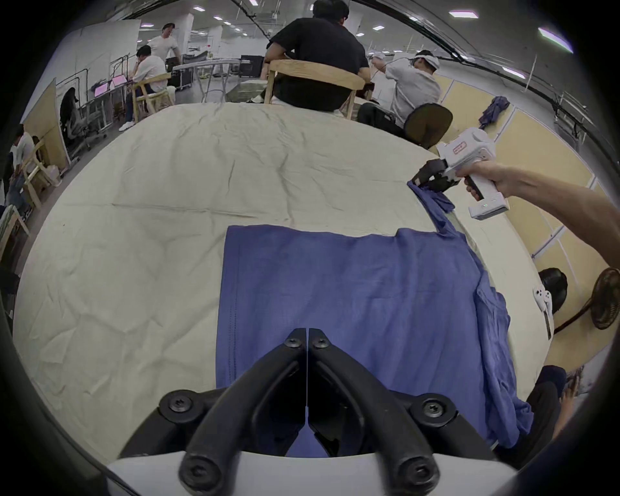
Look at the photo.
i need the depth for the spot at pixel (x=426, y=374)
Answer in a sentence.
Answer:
It's roughly 14.6 cm from the lens.
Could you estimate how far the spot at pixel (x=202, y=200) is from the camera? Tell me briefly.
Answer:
Maybe 21.4 cm.
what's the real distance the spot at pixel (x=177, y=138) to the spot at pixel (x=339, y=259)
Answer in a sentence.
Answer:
They're about 44.5 cm apart.
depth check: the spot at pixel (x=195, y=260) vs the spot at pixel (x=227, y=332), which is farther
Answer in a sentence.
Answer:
The spot at pixel (x=195, y=260) is further away.
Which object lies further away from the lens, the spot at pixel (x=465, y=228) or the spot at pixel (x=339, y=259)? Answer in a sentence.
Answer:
The spot at pixel (x=465, y=228) is more distant.
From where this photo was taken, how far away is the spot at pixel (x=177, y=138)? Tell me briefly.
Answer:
Roughly 30.2 cm from the viewpoint.
